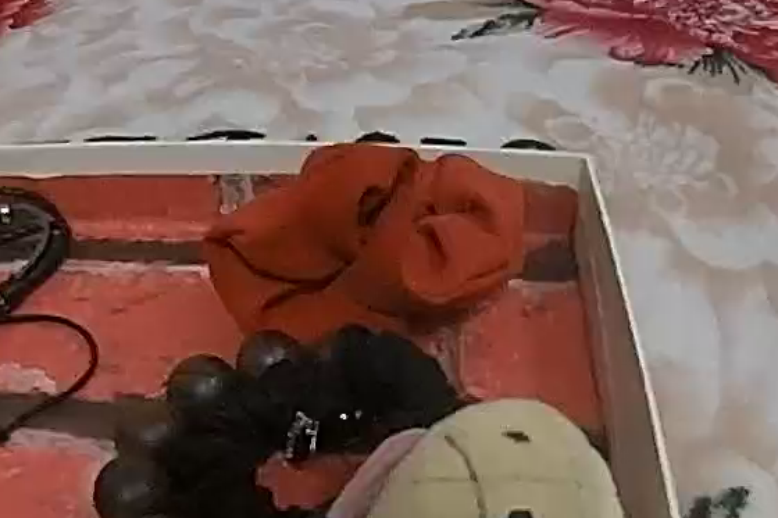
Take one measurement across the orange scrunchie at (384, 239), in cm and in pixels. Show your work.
Real size ≈ 9.0 cm
Opposite edges: (205, 257), (523, 220)
Apparent size = √((523 − 205)² + (257 − 220)²) = 320 px
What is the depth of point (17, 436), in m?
0.216
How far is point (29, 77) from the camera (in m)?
0.432
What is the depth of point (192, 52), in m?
0.446
